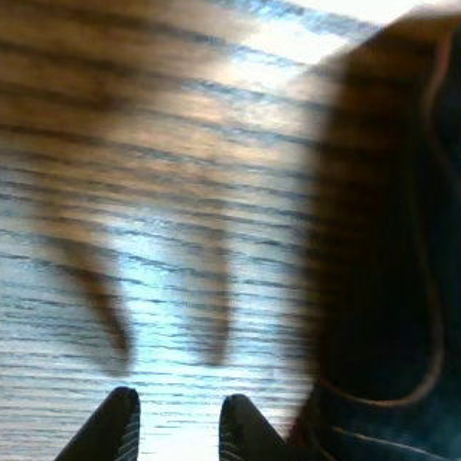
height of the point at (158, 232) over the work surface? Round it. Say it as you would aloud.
zero centimetres
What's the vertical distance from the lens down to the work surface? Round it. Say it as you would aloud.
seven centimetres
